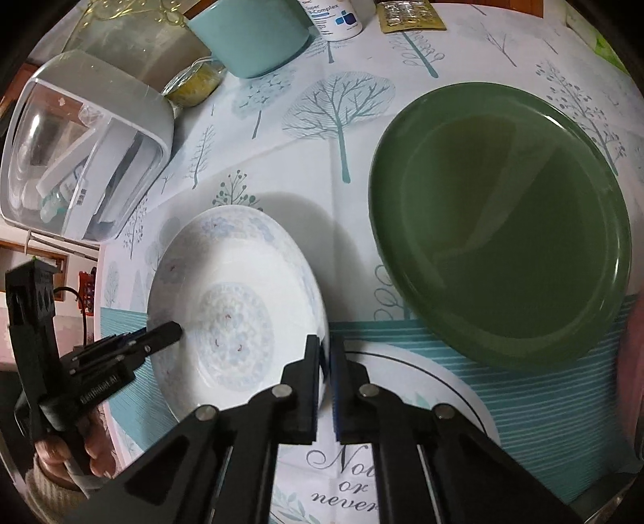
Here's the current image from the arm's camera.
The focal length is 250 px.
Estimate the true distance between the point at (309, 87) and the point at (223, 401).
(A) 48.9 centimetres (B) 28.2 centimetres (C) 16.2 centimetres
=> (B)
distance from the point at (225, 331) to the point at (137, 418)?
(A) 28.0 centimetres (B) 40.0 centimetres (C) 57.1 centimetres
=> (A)
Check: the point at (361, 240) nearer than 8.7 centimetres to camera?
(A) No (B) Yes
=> (A)
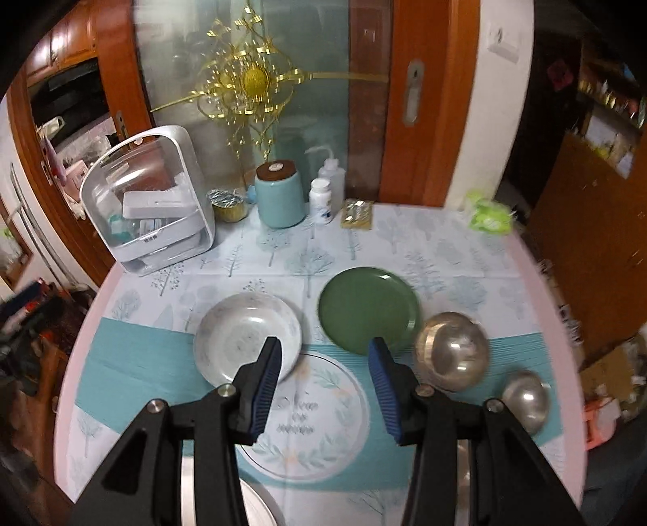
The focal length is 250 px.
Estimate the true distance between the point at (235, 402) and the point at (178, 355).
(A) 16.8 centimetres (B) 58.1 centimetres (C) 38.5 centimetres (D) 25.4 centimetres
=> (C)
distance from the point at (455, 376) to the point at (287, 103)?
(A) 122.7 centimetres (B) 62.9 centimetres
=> (B)
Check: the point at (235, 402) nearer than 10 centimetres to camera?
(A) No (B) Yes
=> (B)
